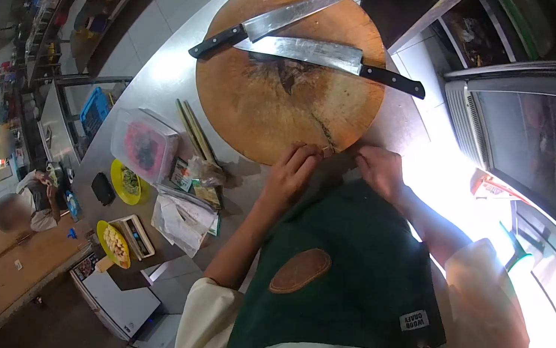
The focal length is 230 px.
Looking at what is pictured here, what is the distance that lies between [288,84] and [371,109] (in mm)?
165

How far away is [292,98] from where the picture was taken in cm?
42.1

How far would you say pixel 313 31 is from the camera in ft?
1.20

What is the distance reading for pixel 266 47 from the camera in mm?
396

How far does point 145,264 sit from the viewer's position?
959mm

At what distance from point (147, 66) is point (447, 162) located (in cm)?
178.1

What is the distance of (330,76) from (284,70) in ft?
0.29

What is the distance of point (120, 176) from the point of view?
27.34 inches

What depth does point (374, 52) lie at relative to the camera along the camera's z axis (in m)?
0.35

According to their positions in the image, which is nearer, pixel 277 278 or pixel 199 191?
pixel 277 278

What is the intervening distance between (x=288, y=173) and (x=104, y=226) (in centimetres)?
79.7

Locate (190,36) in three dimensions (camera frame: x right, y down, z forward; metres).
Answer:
(-0.243, -0.380, 0.521)

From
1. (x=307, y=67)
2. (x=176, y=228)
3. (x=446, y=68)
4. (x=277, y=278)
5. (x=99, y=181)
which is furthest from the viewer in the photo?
(x=446, y=68)

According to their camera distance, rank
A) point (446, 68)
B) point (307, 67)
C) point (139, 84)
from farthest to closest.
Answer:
point (446, 68)
point (139, 84)
point (307, 67)

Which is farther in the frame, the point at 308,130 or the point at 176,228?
the point at 176,228

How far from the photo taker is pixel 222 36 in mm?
390

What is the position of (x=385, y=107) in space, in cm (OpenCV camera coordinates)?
(23.8, -14.7, 45.3)

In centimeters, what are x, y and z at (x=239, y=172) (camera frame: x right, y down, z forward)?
(-9.8, -0.4, 58.2)

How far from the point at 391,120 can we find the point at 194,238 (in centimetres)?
64.4

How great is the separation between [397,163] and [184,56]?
604 mm

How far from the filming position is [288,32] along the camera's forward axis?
0.38 metres

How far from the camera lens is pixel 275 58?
404 mm

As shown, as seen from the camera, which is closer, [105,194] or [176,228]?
[176,228]
